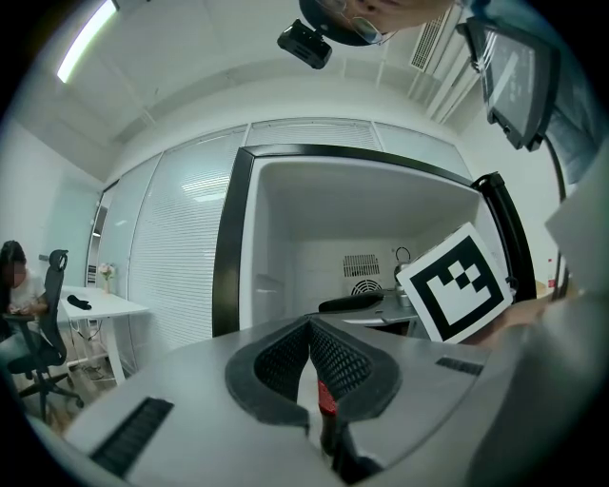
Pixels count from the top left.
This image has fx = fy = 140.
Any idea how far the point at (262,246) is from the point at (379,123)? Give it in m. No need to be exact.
1.58 m
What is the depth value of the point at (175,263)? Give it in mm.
776 mm
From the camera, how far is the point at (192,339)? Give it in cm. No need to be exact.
67 cm
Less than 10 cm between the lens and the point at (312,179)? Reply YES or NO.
NO
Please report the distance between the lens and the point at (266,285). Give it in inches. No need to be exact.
5 in
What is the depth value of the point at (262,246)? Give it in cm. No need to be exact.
12 cm
